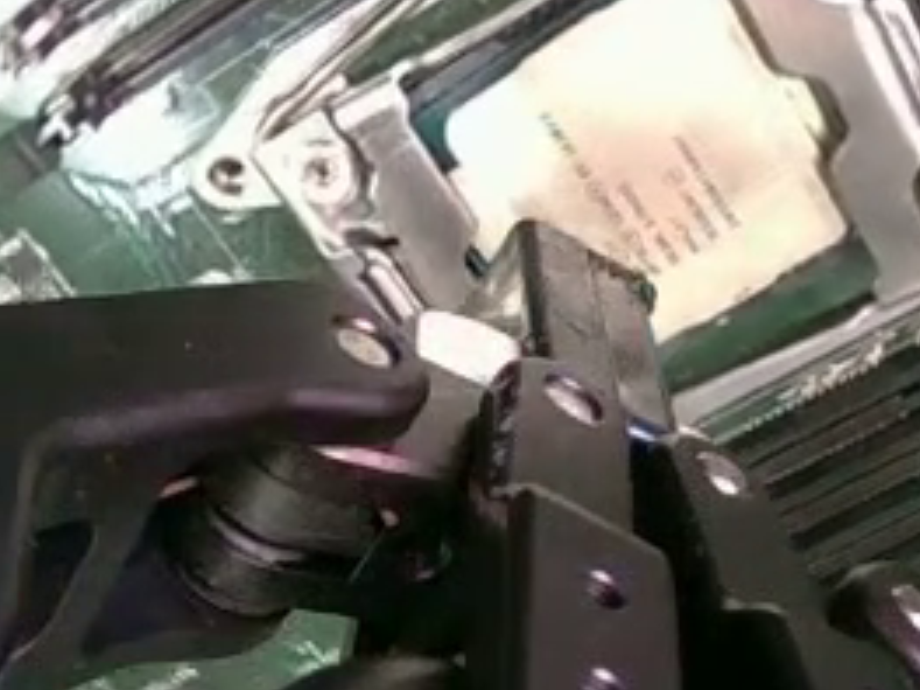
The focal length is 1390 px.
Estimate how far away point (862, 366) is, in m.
0.200
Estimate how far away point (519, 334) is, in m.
0.146
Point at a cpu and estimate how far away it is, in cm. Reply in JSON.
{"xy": [690, 155], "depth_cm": 17.9}
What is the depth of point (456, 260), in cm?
18.7
